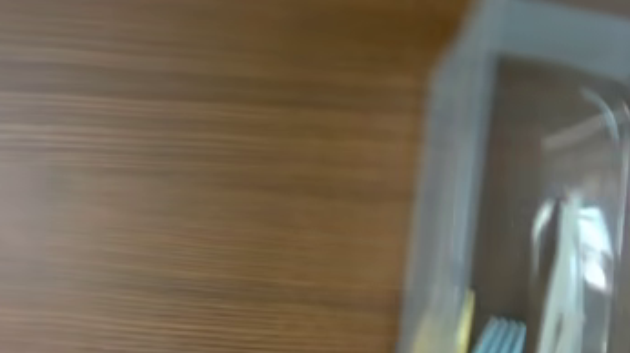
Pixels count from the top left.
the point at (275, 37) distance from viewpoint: 291 millimeters
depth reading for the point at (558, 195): 293 millimeters
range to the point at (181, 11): 289 millimeters
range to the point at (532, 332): 285 millimeters
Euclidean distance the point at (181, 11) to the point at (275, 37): 44 millimeters
